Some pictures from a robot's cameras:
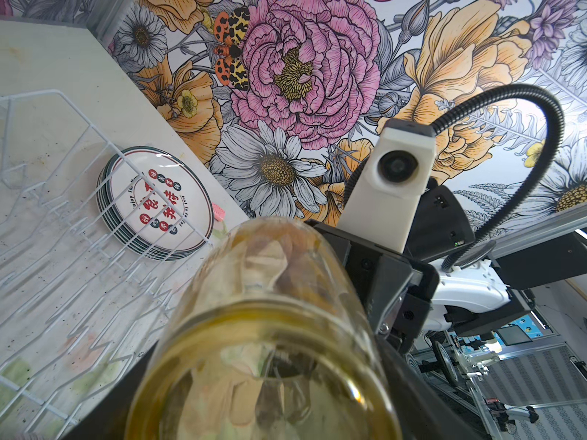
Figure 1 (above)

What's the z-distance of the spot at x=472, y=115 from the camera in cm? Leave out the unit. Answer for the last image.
58.5
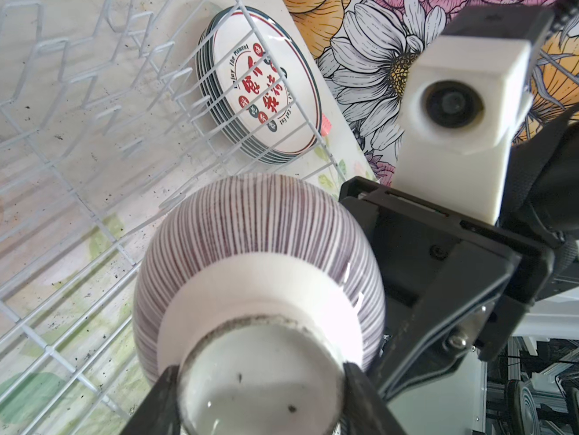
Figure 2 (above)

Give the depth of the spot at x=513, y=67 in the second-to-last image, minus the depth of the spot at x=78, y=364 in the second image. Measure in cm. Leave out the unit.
31.2
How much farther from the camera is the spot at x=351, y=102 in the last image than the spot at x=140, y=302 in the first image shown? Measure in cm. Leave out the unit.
32.6
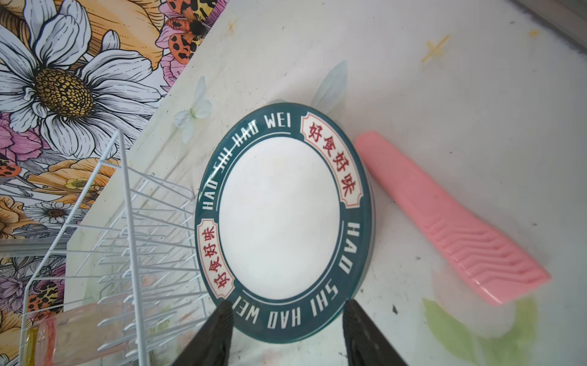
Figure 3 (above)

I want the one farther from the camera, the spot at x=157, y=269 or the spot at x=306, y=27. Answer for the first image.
spot at x=306, y=27
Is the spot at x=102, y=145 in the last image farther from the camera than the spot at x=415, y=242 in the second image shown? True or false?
True.
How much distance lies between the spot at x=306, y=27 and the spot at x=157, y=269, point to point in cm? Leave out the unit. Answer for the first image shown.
54.2
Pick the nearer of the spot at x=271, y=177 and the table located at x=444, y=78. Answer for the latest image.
table located at x=444, y=78
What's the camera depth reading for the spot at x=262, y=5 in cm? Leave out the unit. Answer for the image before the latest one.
50.3
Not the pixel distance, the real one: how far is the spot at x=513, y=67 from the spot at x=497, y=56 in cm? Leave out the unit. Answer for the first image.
3.8
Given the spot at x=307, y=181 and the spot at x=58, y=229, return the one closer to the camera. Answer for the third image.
spot at x=307, y=181
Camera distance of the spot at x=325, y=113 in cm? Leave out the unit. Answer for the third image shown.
21.5
